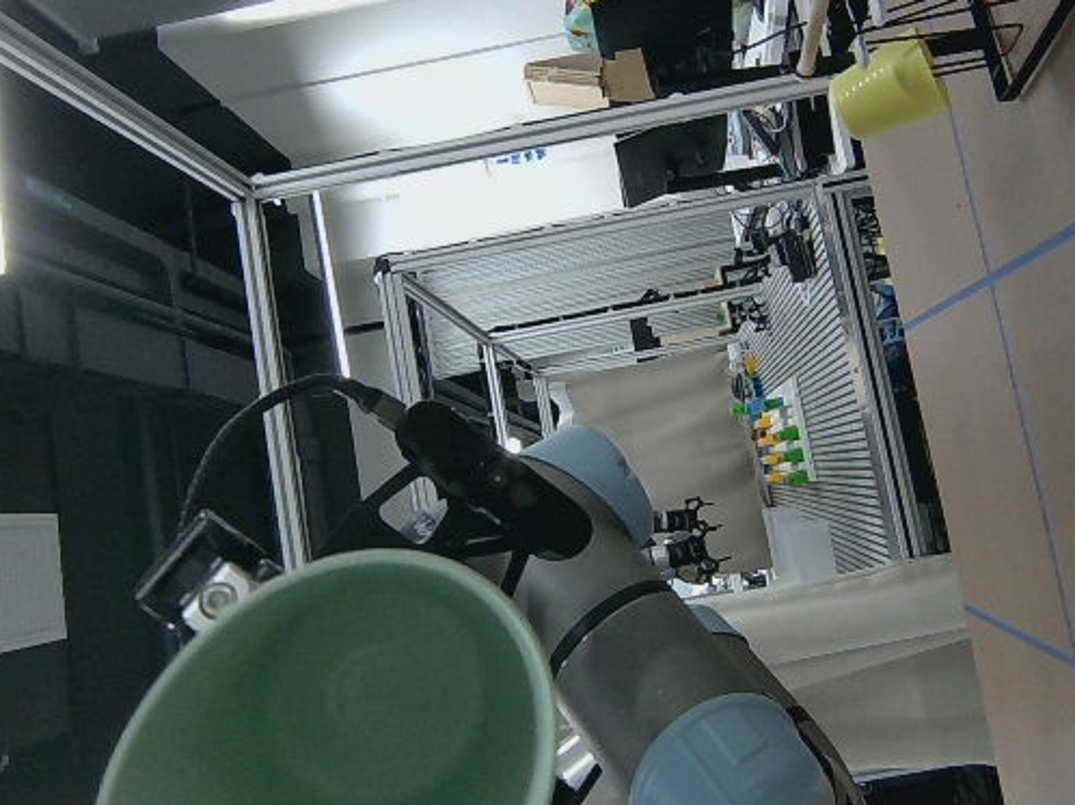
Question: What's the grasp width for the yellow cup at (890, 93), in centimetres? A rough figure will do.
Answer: 8 centimetres

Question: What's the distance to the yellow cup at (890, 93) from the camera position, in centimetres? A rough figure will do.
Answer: 82 centimetres

